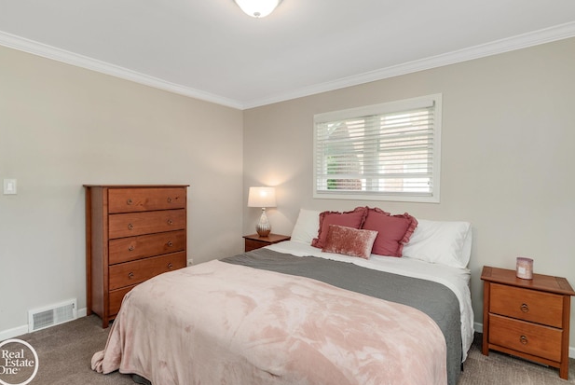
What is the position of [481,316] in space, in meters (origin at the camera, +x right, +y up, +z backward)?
(1.71, -1.10, -2.61)

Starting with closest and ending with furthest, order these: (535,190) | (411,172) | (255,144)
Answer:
(535,190) → (411,172) → (255,144)

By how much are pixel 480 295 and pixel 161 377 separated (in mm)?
2603

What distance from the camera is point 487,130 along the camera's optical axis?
2.56m

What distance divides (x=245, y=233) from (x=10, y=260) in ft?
8.55

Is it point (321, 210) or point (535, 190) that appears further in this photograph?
point (321, 210)

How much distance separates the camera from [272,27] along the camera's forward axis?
7.23 ft

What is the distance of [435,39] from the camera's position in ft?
7.90

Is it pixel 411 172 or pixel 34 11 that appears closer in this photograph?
pixel 34 11

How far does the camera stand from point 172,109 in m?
3.52

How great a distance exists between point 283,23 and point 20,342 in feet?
10.6

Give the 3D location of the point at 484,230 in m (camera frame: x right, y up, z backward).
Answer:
(1.72, -0.33, -2.58)

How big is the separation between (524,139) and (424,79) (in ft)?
3.28

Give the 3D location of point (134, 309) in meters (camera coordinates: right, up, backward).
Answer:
(-0.97, -0.75, -1.85)

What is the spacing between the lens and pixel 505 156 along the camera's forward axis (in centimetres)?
248

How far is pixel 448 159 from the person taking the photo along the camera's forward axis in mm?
2751

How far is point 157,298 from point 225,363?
0.66 m

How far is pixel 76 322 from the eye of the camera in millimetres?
2704

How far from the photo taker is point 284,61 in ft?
9.29

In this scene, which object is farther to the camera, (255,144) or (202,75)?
(255,144)

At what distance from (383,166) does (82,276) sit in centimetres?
323

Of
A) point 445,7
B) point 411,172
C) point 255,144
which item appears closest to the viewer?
point 445,7

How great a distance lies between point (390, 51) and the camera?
262cm
